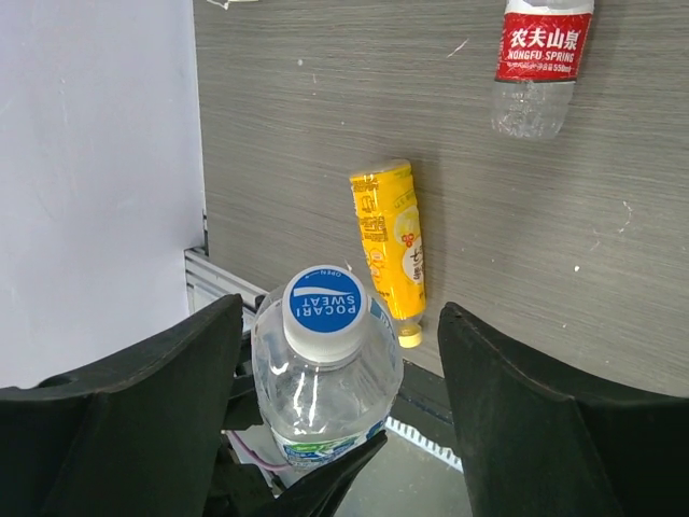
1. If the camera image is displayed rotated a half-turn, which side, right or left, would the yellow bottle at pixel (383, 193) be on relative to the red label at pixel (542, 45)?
Right
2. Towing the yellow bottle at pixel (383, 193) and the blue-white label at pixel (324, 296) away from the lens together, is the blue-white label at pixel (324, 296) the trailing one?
Yes
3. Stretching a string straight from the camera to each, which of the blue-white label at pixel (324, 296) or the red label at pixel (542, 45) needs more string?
The red label
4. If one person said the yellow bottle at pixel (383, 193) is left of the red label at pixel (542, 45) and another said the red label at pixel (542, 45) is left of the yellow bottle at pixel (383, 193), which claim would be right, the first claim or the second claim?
The first claim
